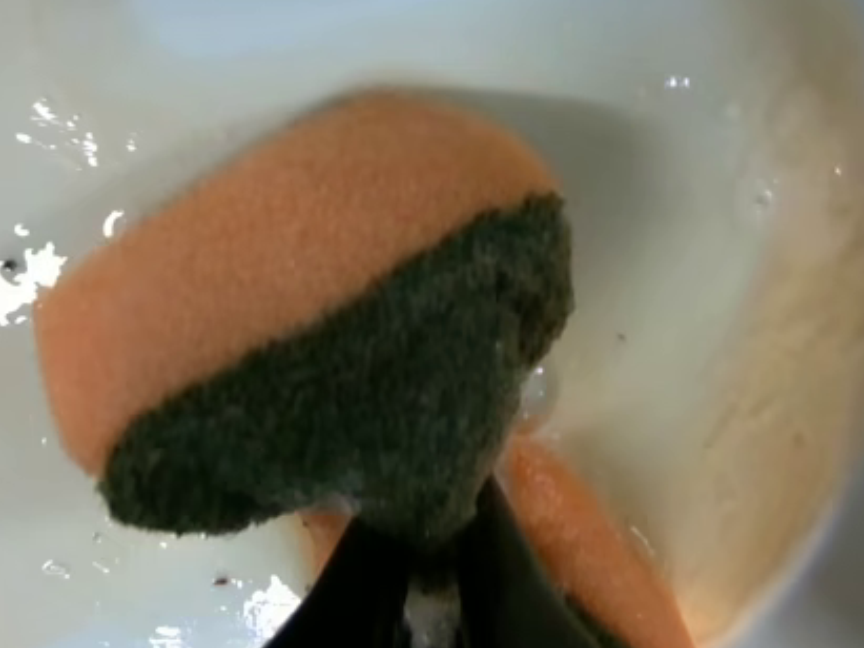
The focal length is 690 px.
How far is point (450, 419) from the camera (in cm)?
7.9
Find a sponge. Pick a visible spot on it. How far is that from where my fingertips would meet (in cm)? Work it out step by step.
Where the fingertips would meet: pixel (424, 532), depth ≈ 9.5 cm
Sponge: pixel (291, 341), depth ≈ 8.6 cm
Ahead = object depth - fingertip depth = 8.6 - 9.5 = -0.9 cm
Right of the fingertips ≈ -1.7 cm
Down from the fingertips ≈ -2.7 cm
Straight-line distance = √(ahead² + right² + down²) = √((-0.9)² + (-1.7)² + (-2.7)²) = 3.3 cm
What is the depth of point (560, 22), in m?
0.096
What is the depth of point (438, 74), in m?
0.097
